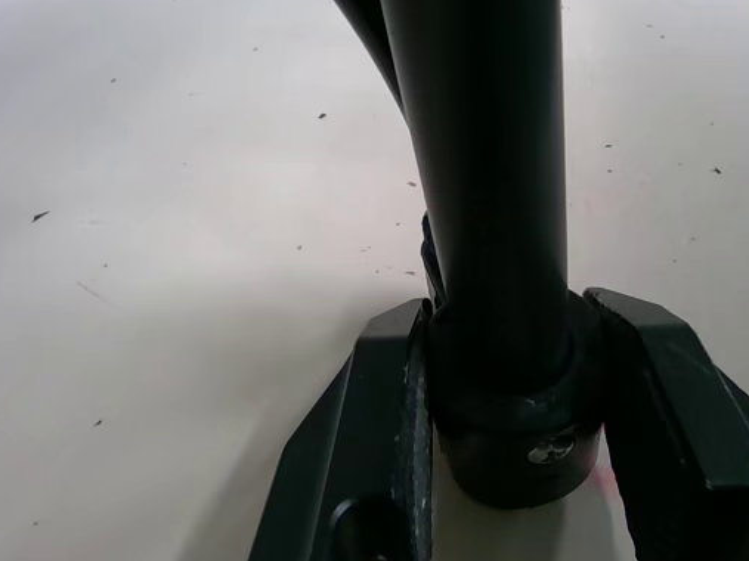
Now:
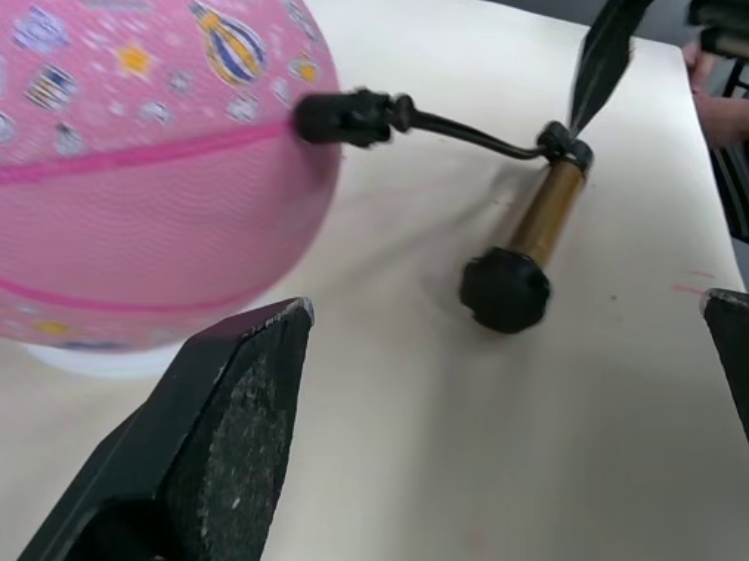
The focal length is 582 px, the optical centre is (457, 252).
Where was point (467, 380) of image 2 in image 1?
out of view
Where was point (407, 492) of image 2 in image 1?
out of view
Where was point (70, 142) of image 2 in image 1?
out of view
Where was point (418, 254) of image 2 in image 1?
out of view
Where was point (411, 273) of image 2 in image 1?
out of view
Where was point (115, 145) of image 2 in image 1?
out of view
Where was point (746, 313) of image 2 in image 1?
on the gripper
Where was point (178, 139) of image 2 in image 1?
out of view
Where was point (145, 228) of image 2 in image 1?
out of view
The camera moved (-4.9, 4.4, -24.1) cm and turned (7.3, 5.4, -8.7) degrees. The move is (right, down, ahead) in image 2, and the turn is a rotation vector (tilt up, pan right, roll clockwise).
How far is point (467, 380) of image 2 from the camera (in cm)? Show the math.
Same point in image 1: out of view, so can't triangulate
Estimated depth: about 23.7 cm
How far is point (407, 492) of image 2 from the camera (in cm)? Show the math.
Same point in image 1: out of view, so can't triangulate
Estimated depth: about 19.7 cm
